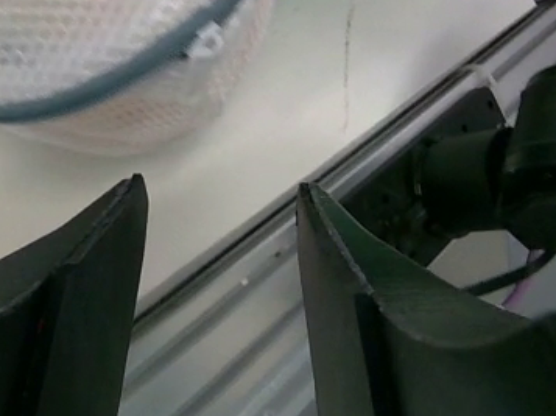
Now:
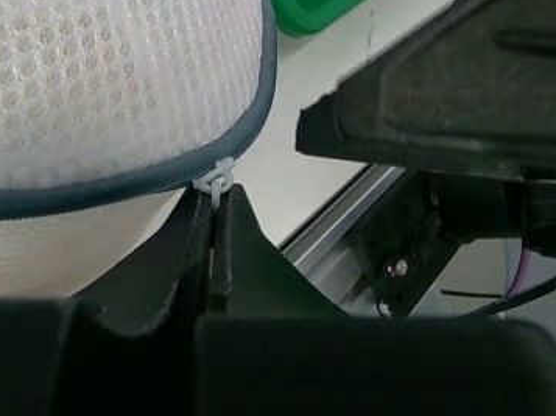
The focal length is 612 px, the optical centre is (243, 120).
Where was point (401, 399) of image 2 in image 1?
on the gripper
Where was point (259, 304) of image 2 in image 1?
on the gripper
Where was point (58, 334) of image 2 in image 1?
on the gripper
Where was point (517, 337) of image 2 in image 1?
on the gripper
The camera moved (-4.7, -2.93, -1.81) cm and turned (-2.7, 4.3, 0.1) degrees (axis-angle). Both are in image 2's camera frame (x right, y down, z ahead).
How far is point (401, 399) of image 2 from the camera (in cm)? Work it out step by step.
Match in image 1: it moves with the camera, so can't triangulate
Depth by eye: about 3.0 cm
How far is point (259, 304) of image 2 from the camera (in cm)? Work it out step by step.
Match in image 1: it moves with the camera, so can't triangulate
Depth by eye: about 7.7 cm
